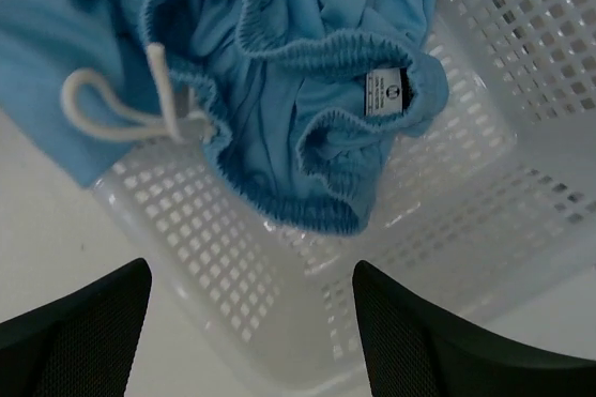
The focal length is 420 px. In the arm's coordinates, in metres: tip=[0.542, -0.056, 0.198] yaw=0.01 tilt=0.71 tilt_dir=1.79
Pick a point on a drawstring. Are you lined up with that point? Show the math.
Drawstring: at (150, 126)
Spot straight below the gripper: (294, 207)
Error right in the image ≈ -0.078 m
Error up in the image ≈ 0.050 m
Image right, in the arm's axes = (cos(yaw), sin(yaw)) = (cos(0.01), sin(0.01)) = (1.000, 0.010)
Image up, in the arm's axes = (-sin(yaw), cos(yaw)) = (-0.010, 1.000)
Move = error right * image right + error up * image up = -0.078 * (1.000, 0.010) + 0.050 * (-0.010, 1.000) = (-0.079, 0.049) m
Target = tip + move = (0.542, -0.056) + (-0.079, 0.049) = (0.463, -0.007) m
Distance to move = sqrt((-0.079)^2 + 0.049^2) = 0.093 m
Lined up (within 0.02 m)? 0.093 >= 0.02, so no
